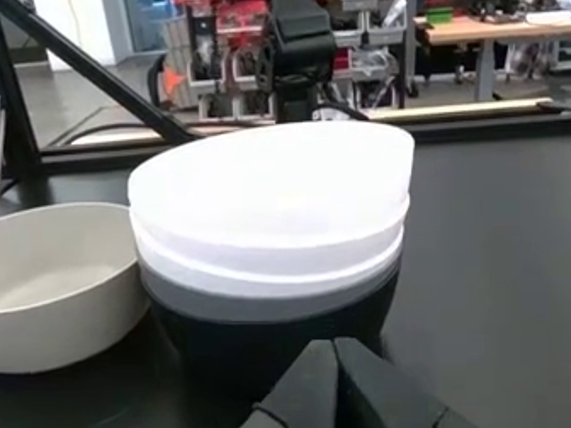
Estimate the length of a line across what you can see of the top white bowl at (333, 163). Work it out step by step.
Actual size ≈ 14.6 cm
Edges: (130, 185), (408, 185)
Size in the image = 408 − 130 = 278 px
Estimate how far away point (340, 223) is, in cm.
26.8
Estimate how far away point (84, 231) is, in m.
0.437
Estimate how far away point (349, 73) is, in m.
2.180
